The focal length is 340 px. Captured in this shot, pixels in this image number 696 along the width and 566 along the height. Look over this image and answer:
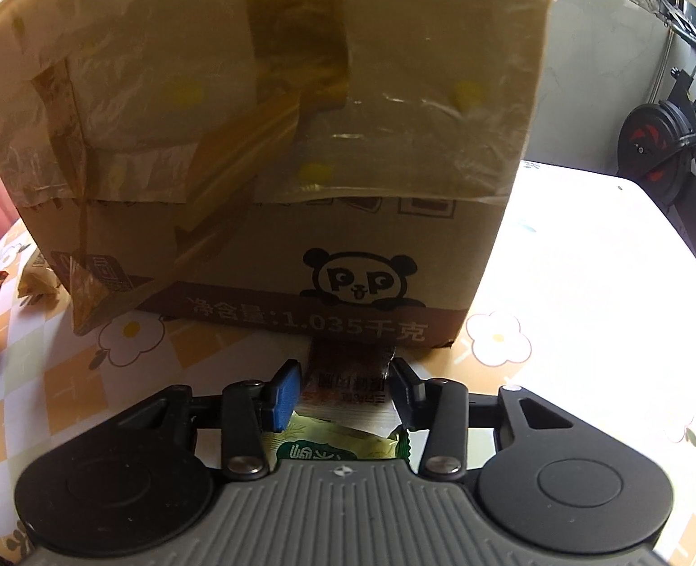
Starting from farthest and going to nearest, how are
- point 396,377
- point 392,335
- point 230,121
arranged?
1. point 392,335
2. point 396,377
3. point 230,121

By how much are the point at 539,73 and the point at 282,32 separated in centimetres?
7.4

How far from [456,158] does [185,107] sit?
3.57 inches

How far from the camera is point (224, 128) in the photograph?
0.095m

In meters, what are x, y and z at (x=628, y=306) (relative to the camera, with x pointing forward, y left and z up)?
(0.189, -0.213, -0.017)

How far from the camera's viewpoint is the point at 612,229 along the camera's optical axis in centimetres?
25.5

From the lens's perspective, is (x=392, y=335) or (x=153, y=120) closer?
(x=153, y=120)

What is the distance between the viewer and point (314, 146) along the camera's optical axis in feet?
0.324

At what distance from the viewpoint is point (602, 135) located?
46.51 inches

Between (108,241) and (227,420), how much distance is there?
13.0 centimetres

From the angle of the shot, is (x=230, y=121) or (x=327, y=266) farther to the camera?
(x=327, y=266)

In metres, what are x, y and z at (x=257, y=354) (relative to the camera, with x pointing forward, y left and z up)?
(0.179, 0.050, -0.040)

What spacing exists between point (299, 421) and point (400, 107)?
0.365ft

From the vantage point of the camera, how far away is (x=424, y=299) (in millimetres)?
148

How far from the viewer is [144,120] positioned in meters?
0.096

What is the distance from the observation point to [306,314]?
167 millimetres

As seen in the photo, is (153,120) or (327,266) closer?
(153,120)

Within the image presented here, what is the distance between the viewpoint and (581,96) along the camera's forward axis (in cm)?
107.1

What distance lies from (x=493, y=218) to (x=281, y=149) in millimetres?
77

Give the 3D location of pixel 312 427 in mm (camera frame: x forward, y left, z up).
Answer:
(115, 13, -53)

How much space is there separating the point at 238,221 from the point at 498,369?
0.149 m

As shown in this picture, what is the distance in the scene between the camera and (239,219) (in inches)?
4.65

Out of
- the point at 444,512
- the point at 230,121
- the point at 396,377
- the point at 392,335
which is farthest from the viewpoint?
the point at 392,335
